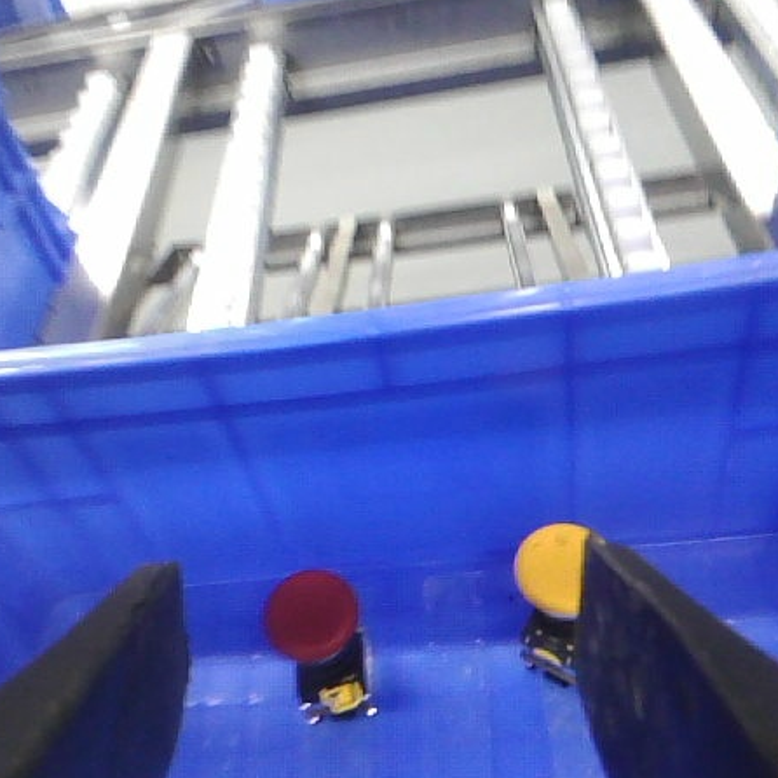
**Which side of the fingers is the red button seen at (311,613) on, and how far over? Use inches. No need to be exact. Reply in plain English.**
Estimate: 1 inch left.

**Tell me how far into the scene the yellow button seen at (552,555) sits, measured from the camera. Use inches. No need to be exact. Reply in plain English.**
The depth is 13 inches.

**Is the yellow button seen at (552,555) sitting left or right of the fingertips? Reply in plain English.**
Right, judging by the image.

